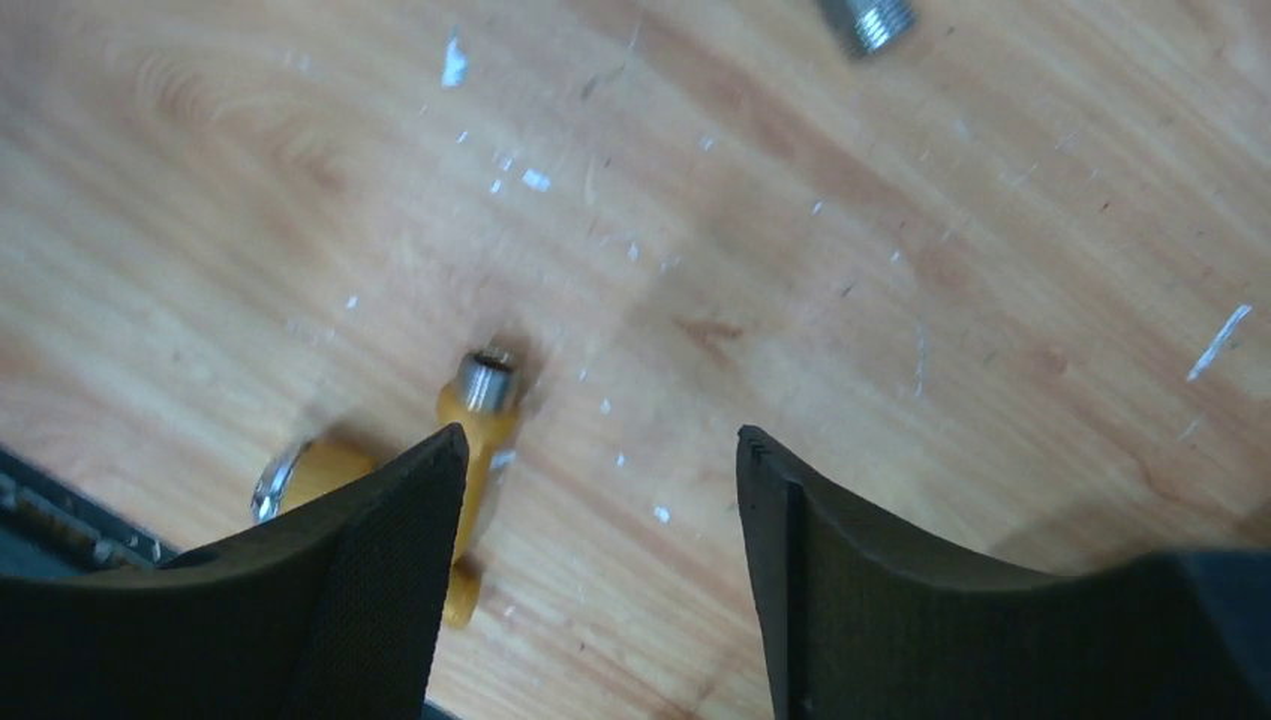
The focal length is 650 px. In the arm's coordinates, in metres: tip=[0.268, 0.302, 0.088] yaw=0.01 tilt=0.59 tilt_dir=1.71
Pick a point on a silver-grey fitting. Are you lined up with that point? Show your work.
Silver-grey fitting: pixel (862, 29)
Where the gripper would land: (631, 354)
Error right in the picture ≈ 0.063 m
Error up in the picture ≈ 0.096 m
Picture right, in the arm's axes = (cos(yaw), sin(yaw)) = (cos(0.01), sin(0.01)) = (1.000, 0.010)
Picture up, in the arm's axes = (-sin(yaw), cos(yaw)) = (-0.010, 1.000)
Move = error right × picture right + error up × picture up = 0.063 × (1.000, 0.010) + 0.096 × (-0.010, 1.000) = (0.062, 0.097) m
New position = tip + move = (0.268, 0.302) + (0.062, 0.097) = (0.330, 0.399) m
Distance to move = √(0.062² + 0.097²) = 0.115 m
Lined up (within 0.02 m)? 0.115 ≥ 0.02, so no
